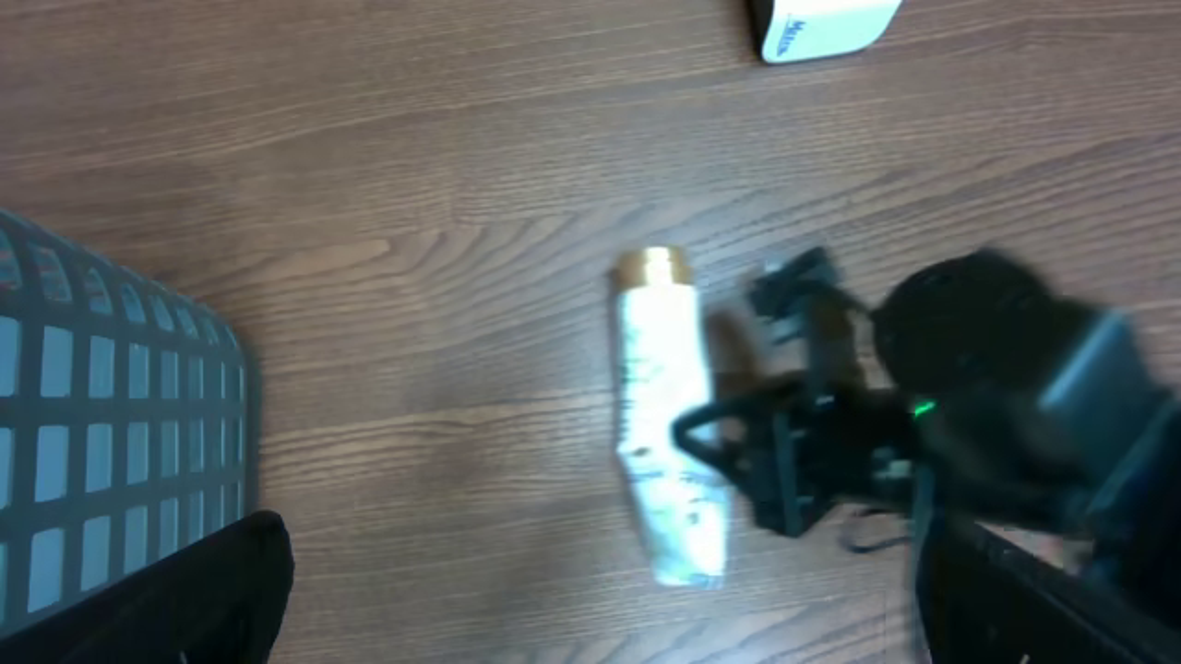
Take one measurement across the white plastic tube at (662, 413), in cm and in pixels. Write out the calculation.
True size ≈ 20.2 cm
Endpoints: (638, 251), (689, 585)
Size in the image = √((689 − 638)² + (585 − 251)²) = 338 px
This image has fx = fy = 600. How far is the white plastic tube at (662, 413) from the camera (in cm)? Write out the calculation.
Distance = focal length × true size ÷ size in the image = 600 × 20.2 ÷ 338 = 35.9 cm
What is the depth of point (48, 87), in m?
0.419
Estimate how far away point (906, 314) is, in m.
0.215
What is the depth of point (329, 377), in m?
0.398
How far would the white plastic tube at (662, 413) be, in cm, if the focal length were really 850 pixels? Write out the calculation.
Distance = focal length × true size ÷ size in the image = 850 × 20.2 ÷ 338 = 50.8 cm
